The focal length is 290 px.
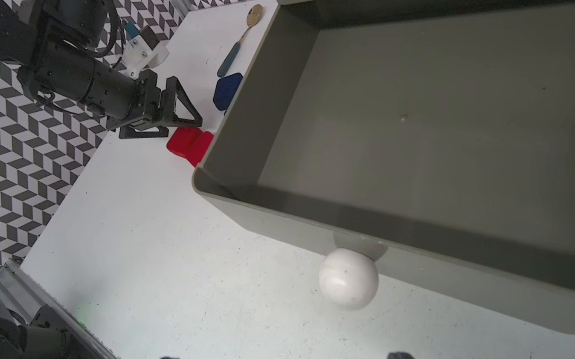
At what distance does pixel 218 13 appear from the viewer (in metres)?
0.70

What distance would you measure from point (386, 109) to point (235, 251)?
24.9 centimetres

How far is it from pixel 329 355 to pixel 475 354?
12.1 cm

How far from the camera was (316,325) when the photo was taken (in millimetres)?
289

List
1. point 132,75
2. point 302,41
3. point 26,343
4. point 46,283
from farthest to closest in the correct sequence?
point 46,283
point 132,75
point 26,343
point 302,41

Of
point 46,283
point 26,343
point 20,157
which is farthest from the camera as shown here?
point 20,157

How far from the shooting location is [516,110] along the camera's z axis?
165mm

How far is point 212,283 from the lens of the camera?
1.148 ft

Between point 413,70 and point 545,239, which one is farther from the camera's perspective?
point 413,70

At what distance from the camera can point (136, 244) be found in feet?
1.39

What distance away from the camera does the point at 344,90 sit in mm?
211

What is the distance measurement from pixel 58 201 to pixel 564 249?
77.1 centimetres

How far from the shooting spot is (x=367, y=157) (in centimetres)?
18.3

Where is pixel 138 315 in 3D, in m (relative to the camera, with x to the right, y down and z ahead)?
(-0.202, 0.173, 0.360)

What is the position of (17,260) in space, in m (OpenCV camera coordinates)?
(-0.547, 0.153, 0.526)

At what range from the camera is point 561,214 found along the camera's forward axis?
13.8 centimetres

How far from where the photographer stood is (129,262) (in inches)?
16.23

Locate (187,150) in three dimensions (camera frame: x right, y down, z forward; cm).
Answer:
(-15.9, -4.2, 44.9)

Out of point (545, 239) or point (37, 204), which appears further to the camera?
point (37, 204)

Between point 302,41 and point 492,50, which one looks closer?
point 492,50

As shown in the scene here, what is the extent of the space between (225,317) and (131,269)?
0.18 m

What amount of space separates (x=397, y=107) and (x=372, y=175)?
46 mm

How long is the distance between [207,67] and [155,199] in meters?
0.29
